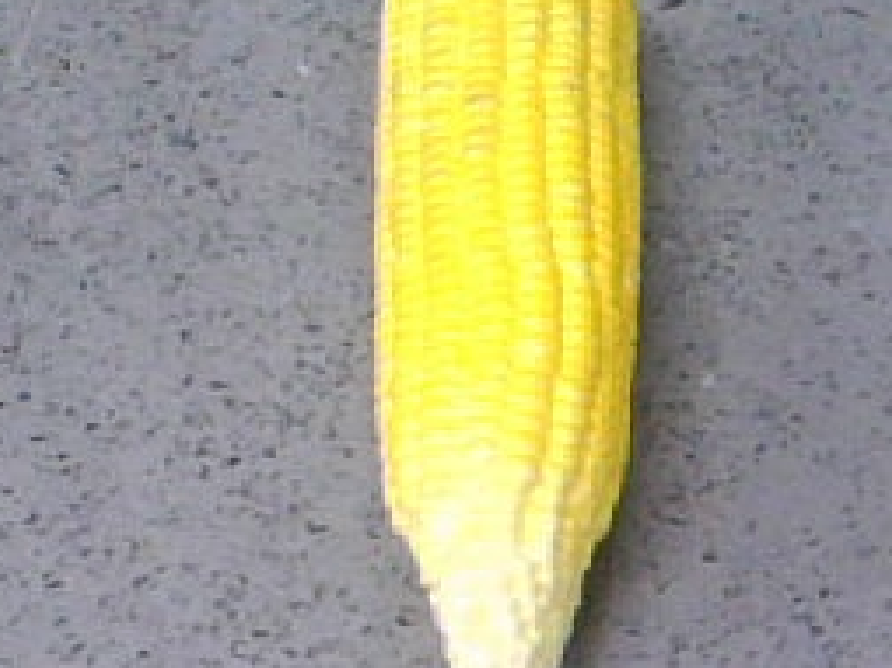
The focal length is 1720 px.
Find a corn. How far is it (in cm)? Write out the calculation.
Pixel: (505, 57)
Endpoints: (379, 293), (634, 293)
Span in the image = 634 - 379 = 255 px
Real span ~ 4.4 cm
Depth = focal length * real span / span in the image = 1720 * 4.4 / 255 = 29.7 cm
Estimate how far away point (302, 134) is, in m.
0.368
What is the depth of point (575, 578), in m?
0.272
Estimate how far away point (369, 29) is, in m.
0.387
